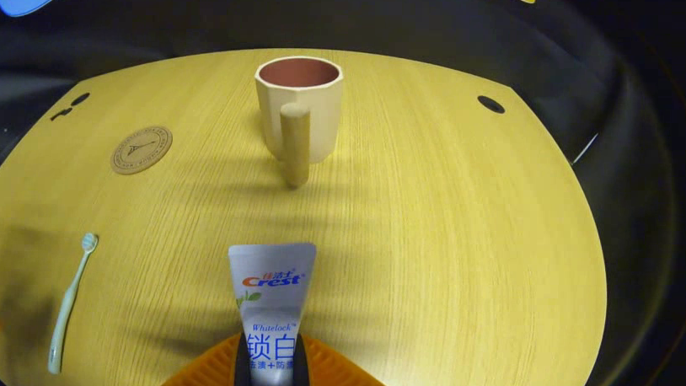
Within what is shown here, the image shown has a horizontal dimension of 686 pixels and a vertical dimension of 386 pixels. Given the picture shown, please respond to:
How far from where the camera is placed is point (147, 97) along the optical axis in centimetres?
35.6

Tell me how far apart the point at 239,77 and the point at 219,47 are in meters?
0.168

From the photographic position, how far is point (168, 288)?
0.591ft

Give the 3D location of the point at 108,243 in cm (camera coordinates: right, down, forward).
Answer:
(-23.3, 5.5, 19.2)

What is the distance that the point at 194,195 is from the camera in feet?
0.792

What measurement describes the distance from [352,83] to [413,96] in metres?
0.096

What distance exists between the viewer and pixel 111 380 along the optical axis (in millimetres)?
111

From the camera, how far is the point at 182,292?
0.592 feet

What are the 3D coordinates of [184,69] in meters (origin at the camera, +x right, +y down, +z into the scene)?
(-0.289, -0.292, 0.418)

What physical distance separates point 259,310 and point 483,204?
26.3 centimetres

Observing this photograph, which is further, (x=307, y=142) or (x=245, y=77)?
(x=245, y=77)

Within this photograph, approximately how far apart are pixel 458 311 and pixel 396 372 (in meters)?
0.078

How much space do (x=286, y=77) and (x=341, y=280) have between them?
22.7 cm

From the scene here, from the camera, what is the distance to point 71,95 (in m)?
0.388

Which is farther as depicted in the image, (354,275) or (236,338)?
(354,275)

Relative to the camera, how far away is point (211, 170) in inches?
10.39

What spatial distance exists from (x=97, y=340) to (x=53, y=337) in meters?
0.064

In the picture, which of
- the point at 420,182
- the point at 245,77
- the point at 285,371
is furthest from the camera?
the point at 245,77

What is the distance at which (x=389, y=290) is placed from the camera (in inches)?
8.21

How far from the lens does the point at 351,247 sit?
0.228m

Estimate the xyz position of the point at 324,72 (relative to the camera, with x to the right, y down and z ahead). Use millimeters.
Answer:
(-11, -136, 246)

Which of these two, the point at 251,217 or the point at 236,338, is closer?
the point at 236,338

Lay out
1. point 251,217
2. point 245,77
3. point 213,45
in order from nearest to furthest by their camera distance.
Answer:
point 251,217, point 245,77, point 213,45
